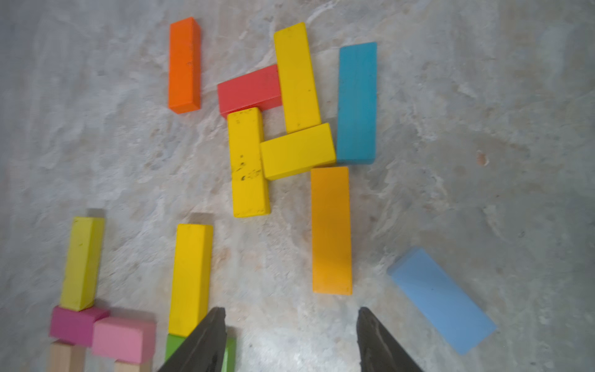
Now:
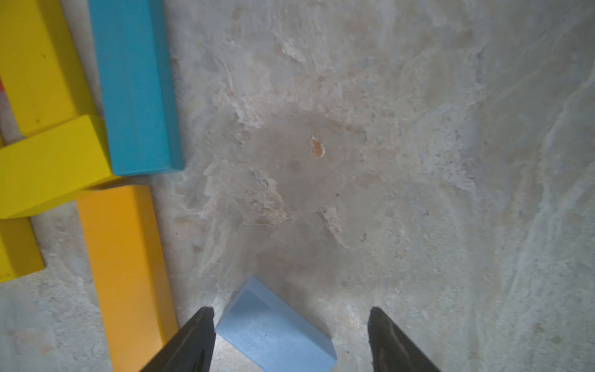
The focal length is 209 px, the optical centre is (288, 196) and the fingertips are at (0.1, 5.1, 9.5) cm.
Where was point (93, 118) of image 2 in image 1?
[330, 125]
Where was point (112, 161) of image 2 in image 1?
[337, 150]
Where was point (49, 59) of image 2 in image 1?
[312, 92]
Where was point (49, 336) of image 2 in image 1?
[262, 258]
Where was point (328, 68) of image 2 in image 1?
[497, 102]
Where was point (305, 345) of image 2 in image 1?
[470, 309]
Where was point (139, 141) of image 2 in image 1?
[356, 140]
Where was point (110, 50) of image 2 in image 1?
[348, 87]
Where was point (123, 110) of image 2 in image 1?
[349, 121]
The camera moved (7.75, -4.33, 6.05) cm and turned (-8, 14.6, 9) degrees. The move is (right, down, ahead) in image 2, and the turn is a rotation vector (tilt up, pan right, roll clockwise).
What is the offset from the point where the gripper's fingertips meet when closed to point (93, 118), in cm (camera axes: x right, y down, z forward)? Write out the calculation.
In image 1: (330, 125)
Lens distortion: small
Corrected for the turn = (330, 125) rotated by (8, -14.6, -9) degrees = (263, 90)
Parallax in x = 263 − 93 = 170 px
Pixels from centre = 263 − 288 = -25 px
Depth = (focal length × move right − pixels from centre × move ahead) ÷ parallax = (209 × 7.75 − (-25) × 6.05) ÷ 170 = (1619.75 − (-151.25)) ÷ 170 = 1771 ÷ 170 = 10.4 cm
Right of the camera ≈ -9.7 cm
Down from the camera ≈ -3.6 cm
From the fingertips = (right, down, depth) − fingertips = (-9.7, -3.6, 10.4) − (0.1, 5.1, 9.5) = (-9.8, -8.7, 0.9) cm
Between the fingers? no
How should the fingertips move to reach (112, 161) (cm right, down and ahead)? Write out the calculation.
In image 1: (337, 150)
Lens distortion: small
Corrected for the turn = (337, 150) rotated by (8, -14.6, -9) degrees = (274, 116)
Parallax in x = 274 − 112 = 162 px
Pixels from centre = 274 − 288 = -14 px
Depth = (focal length × move right − pixels from centre × move ahead) ÷ parallax = (209 × 7.75 − (-14) × 6.05) ÷ 162 = (1619.75 − (-84.7)) ÷ 162 = 1704.45 ÷ 162 = 10.5 cm
Right of the camera = (x − centre x) × depth ÷ focal length = (112 − 288) × 10.5 ÷ 209 = -8.8 cm
Down from the camera = (y − centre y) × depth ÷ focal length = (161 − 196) × 10.5 ÷ 209 = -1.8 cm
From the fingertips = (right, down, depth) − fingertips = (-8.8, -1.8, 10.5) − (0.1, 5.1, 9.5) = (-8.9, -6.9, 1.0) cm
Between the fingers? no
